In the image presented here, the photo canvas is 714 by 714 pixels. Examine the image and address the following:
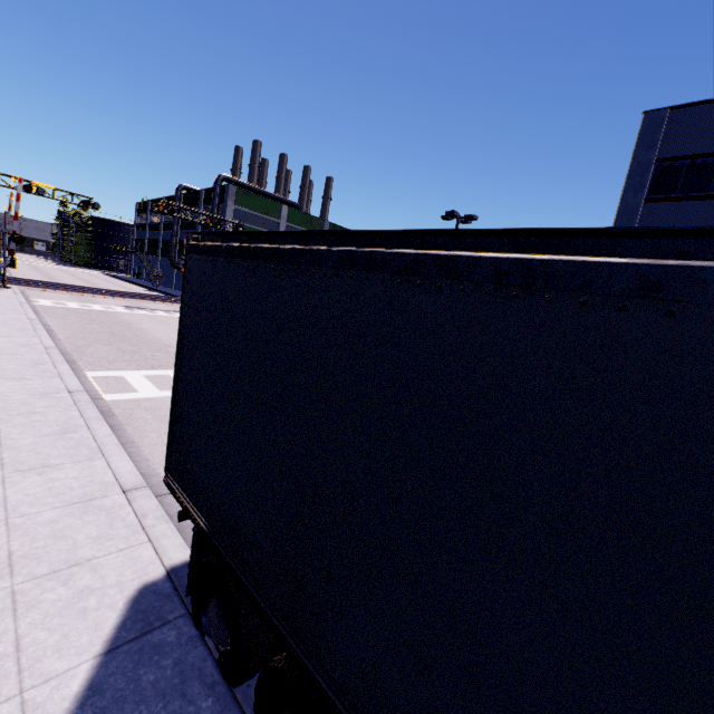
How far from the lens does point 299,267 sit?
8.00 feet

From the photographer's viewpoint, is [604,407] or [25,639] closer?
[604,407]

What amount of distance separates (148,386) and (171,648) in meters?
9.16

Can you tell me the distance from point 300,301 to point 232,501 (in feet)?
6.10

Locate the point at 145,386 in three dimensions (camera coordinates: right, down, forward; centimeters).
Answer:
(-645, 90, 1090)

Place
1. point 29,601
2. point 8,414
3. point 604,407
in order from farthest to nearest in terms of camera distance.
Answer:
point 8,414 > point 29,601 > point 604,407

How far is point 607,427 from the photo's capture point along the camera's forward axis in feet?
4.05

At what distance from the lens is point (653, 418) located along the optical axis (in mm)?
1151

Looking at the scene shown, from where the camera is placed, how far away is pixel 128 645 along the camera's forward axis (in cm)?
324

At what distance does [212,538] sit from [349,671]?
176 cm

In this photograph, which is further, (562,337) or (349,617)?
(349,617)

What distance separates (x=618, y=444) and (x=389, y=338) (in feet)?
3.49

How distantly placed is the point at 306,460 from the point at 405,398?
0.93 m

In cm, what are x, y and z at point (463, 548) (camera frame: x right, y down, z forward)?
(48, 86, 160)

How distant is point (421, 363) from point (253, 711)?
3.17 metres

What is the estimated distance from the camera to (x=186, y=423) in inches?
147

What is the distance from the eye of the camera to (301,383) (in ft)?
7.91

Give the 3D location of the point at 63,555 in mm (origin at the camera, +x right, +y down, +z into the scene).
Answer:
(-3355, 2260, 4074)

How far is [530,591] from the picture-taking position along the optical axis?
1402 millimetres

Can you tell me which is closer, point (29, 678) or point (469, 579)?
point (469, 579)

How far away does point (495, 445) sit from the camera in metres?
1.50

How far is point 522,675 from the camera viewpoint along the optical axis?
55.9 inches

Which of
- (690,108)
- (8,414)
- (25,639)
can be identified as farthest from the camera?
(690,108)
